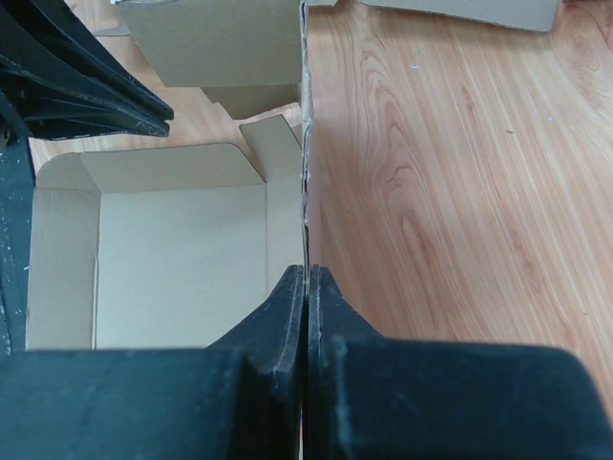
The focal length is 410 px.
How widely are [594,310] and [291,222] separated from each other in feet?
0.86

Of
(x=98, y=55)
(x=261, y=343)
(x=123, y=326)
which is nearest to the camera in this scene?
(x=261, y=343)

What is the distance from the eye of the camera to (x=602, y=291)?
0.33 meters

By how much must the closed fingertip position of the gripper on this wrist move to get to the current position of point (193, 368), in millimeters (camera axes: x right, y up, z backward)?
(-3, 6, 116)

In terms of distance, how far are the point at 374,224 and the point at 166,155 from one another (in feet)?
0.65

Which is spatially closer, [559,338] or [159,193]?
[559,338]

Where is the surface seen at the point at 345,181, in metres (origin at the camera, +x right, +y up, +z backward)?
(0.035, 0.044, -0.378)

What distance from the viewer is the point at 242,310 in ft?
1.26

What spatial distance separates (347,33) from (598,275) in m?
0.30

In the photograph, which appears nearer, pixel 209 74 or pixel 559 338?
pixel 209 74

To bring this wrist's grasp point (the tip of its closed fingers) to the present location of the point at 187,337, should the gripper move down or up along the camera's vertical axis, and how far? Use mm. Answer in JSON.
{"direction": "down", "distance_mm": 85}

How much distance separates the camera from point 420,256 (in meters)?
0.36

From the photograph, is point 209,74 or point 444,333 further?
point 444,333

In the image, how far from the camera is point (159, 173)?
1.284 feet

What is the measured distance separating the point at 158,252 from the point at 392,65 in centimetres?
28.7

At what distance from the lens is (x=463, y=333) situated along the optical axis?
1.141 ft

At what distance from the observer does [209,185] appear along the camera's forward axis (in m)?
0.40

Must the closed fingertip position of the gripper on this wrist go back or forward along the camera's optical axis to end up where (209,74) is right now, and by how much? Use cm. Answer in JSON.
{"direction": "forward", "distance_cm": 9.6}

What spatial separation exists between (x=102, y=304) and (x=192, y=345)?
0.346 feet

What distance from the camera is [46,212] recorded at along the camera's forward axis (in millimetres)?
381

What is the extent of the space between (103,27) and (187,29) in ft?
0.99

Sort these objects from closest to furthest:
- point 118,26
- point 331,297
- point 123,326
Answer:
point 331,297 → point 123,326 → point 118,26

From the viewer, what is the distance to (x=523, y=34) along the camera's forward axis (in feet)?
1.18

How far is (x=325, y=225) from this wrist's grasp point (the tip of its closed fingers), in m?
0.23

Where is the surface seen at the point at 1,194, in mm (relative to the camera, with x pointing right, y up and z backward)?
(-334, 39, -445)

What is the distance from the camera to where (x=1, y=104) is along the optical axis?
8.38 inches

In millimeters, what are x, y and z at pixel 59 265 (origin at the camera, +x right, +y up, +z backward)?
(-235, -34, -389)
